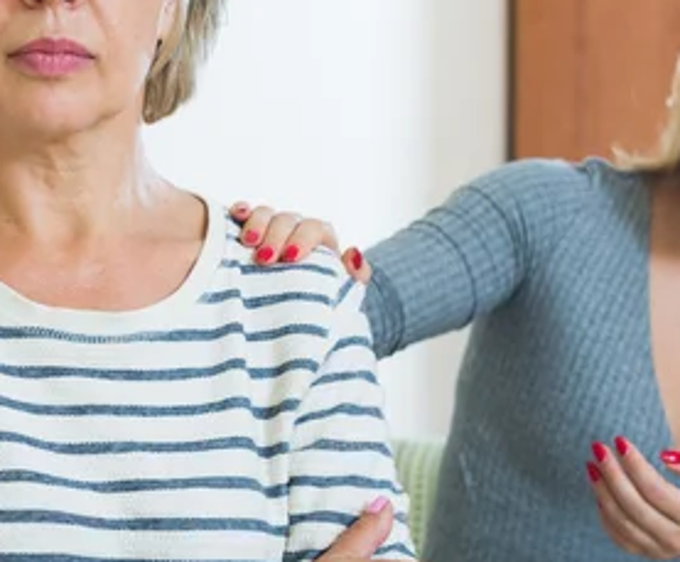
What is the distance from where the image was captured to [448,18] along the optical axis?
3.90 meters

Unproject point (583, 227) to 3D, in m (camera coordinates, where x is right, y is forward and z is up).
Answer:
(0.24, 2.02, 0.05)

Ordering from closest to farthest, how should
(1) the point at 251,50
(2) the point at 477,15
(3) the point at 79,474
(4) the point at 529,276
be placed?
1. (3) the point at 79,474
2. (4) the point at 529,276
3. (1) the point at 251,50
4. (2) the point at 477,15

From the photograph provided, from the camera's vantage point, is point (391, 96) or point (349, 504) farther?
point (391, 96)

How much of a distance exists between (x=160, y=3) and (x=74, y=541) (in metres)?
0.39

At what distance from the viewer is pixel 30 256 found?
1.35 meters

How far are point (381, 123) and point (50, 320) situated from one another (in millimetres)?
2391

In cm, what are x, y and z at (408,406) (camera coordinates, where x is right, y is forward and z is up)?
(13, 373, -23)

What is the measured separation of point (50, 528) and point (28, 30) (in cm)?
33

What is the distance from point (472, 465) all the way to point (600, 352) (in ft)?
0.57

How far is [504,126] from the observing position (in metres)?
4.17

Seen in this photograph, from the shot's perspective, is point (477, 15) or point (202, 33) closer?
point (202, 33)

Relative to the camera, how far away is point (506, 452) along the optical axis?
201 cm

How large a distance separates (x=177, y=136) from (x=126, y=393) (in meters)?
1.78

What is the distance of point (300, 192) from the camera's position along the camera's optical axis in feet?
11.1

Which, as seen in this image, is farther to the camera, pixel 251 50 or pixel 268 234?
pixel 251 50

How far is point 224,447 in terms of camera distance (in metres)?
1.30

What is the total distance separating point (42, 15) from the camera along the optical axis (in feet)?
4.33

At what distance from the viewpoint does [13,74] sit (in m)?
1.33

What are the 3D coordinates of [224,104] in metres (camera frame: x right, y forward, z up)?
(-0.18, 3.17, 0.28)

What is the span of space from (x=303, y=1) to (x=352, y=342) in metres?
2.03

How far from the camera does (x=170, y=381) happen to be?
131cm

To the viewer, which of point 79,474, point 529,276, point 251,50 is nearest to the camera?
point 79,474
